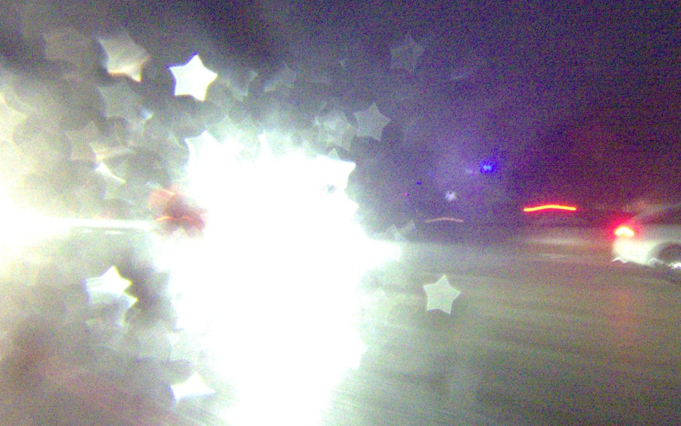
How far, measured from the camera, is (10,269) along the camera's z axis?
46.1ft

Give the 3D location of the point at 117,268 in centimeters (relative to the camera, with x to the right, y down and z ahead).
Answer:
(-556, 136, 1371)

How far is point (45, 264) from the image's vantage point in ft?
50.7

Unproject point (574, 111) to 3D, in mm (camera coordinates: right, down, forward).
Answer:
(29691, -12484, 65947)

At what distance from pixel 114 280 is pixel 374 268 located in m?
5.59

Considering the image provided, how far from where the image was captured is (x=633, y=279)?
967cm

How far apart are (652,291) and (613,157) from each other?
4465cm

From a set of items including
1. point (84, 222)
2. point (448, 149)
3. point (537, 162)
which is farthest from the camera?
point (448, 149)

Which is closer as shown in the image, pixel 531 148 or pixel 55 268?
pixel 55 268

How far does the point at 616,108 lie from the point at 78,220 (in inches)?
2028

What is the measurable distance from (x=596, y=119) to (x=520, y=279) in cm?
5349

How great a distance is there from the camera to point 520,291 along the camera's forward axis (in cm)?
1103

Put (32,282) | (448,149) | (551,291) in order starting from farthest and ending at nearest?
(448,149)
(32,282)
(551,291)

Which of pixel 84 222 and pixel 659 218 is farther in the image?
pixel 84 222

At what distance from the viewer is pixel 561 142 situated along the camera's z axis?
2125 inches

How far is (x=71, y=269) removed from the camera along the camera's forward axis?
556 inches

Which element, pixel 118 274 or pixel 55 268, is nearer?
pixel 118 274

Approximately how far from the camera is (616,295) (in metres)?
9.03

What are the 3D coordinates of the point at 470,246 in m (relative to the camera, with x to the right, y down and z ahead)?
(3.92, 0.99, 15.87)

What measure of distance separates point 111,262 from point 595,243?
41.4 feet

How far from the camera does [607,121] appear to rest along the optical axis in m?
53.3

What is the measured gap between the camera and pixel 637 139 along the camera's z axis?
47951mm

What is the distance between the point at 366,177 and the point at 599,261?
157 feet
